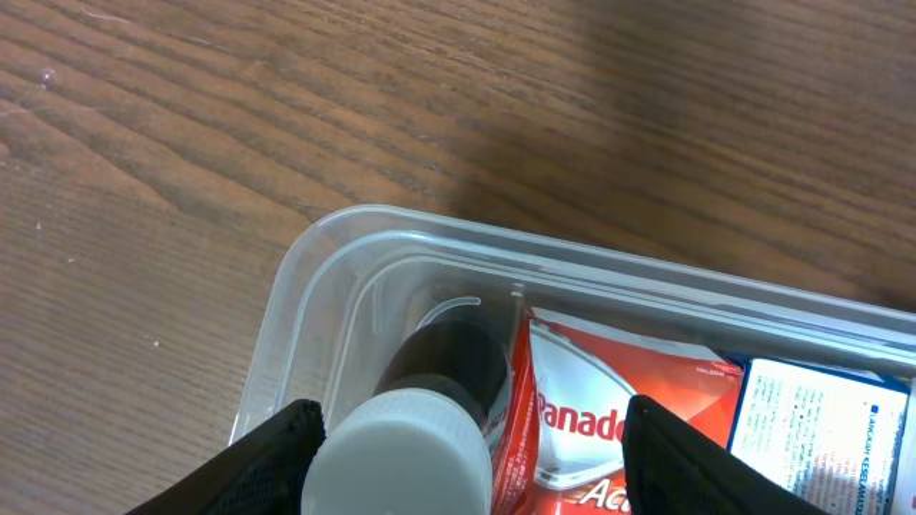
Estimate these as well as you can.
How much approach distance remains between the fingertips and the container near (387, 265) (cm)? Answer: 10 centimeters
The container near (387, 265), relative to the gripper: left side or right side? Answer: Left
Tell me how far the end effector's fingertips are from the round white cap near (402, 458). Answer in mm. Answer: 27 millimeters
